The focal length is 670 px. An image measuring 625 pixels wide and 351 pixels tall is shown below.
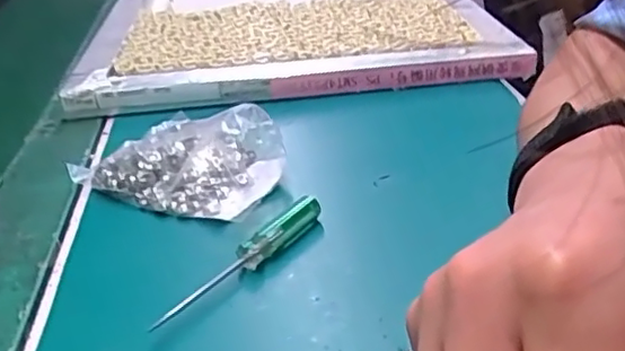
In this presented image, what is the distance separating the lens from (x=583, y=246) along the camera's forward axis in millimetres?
144

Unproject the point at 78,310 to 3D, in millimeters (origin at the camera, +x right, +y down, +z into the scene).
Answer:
(-107, 63, 313)

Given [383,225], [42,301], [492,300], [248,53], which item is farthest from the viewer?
[248,53]

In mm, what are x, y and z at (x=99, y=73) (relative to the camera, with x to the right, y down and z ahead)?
(-163, -77, 540)

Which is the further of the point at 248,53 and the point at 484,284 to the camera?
the point at 248,53

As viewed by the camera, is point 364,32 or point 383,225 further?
point 364,32

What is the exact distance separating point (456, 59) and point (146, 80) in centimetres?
23.8

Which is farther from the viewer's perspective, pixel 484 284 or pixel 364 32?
pixel 364 32

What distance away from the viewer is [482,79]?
1.728 ft

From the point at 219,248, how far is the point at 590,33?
0.238 m

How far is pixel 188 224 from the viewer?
1.236ft

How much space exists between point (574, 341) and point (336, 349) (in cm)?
15.5

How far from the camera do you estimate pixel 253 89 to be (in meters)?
0.516

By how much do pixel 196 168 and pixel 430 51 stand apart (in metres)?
0.231

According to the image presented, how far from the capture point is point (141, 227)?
1.249ft

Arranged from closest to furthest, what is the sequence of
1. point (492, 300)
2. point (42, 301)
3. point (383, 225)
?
point (492, 300) < point (42, 301) < point (383, 225)

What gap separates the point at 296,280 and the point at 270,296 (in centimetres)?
1.7

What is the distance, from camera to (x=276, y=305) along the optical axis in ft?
1.009

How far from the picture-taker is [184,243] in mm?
366

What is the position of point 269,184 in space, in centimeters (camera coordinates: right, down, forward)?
(-2.5, 0.6, 40.3)

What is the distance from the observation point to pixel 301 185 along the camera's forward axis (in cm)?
41.0

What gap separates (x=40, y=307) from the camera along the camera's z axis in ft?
1.054

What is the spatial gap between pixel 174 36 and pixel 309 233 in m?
0.318
